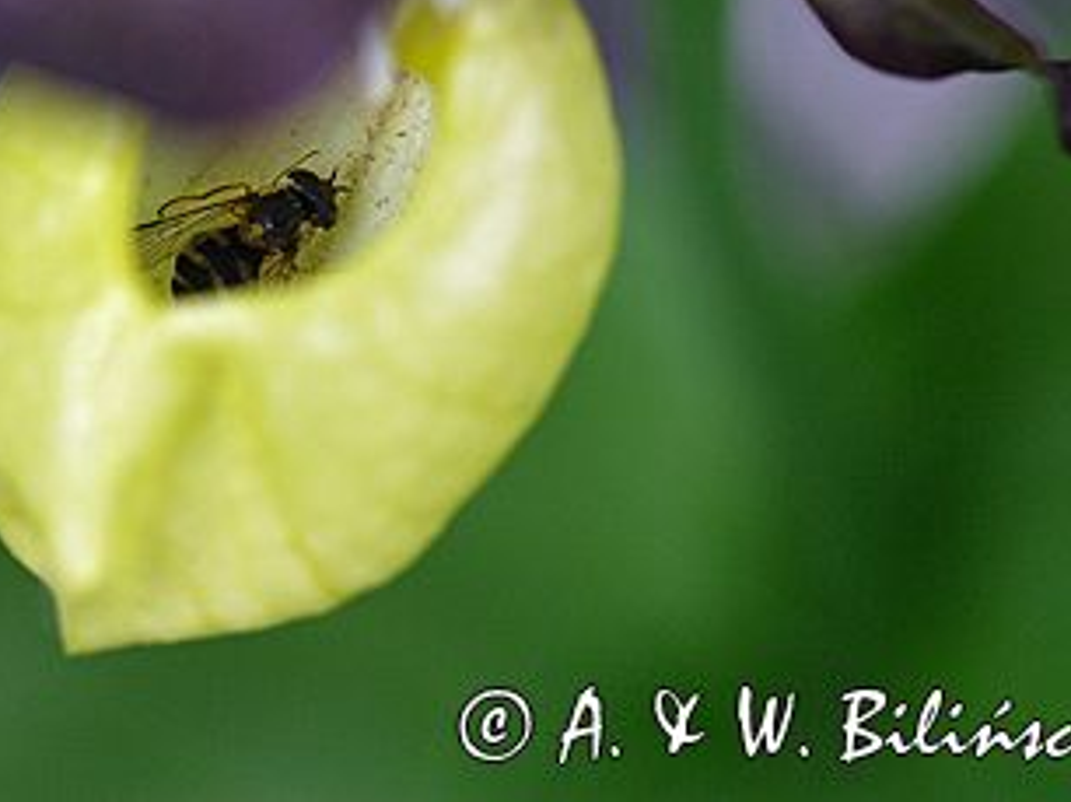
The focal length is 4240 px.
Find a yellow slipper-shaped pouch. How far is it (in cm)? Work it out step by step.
Location: (306, 358)
Opposite edges: (5, 534), (593, 57)
Size in the image = √((593 − 5)² + (534 − 57)²) = 757 px
True size ≈ 2.9 cm
Distance from the camera = focal length × true size / size in the image = 4240 × 2.9 / 757 = 16.2 cm
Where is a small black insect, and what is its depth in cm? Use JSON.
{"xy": [239, 232], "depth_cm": 17.3}
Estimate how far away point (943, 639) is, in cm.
22.9
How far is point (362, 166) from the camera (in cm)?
17.7
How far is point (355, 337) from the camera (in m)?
0.160
